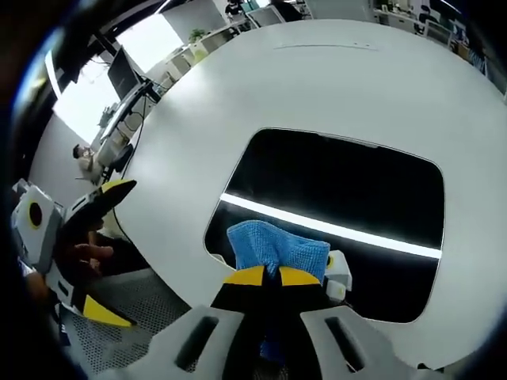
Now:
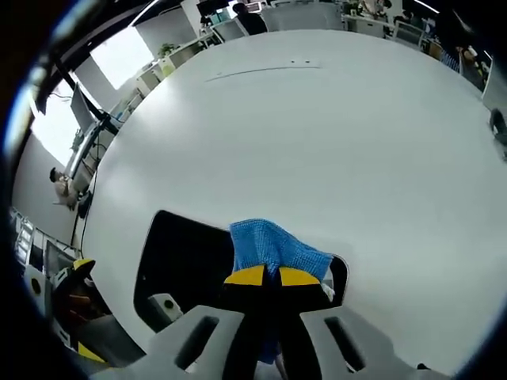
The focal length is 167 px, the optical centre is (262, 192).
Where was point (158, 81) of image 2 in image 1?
[189, 65]
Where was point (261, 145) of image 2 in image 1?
[353, 90]
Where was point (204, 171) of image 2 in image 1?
[306, 102]
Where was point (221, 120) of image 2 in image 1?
[307, 73]
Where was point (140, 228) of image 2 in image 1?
[226, 151]
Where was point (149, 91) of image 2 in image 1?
[179, 74]
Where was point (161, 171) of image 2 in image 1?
[249, 105]
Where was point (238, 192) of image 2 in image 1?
[346, 116]
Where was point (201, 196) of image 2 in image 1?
[310, 118]
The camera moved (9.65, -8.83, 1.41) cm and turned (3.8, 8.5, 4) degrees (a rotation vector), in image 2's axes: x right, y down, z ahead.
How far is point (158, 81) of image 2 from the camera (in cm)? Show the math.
Same point in image 1: (189, 65)
Lens distortion: too large to triangulate
Estimated depth ≈ 292.4 cm
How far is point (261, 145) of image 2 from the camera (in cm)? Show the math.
Same point in image 1: (353, 90)
Lens distortion: too large to triangulate
Estimated depth ≈ 19.9 cm
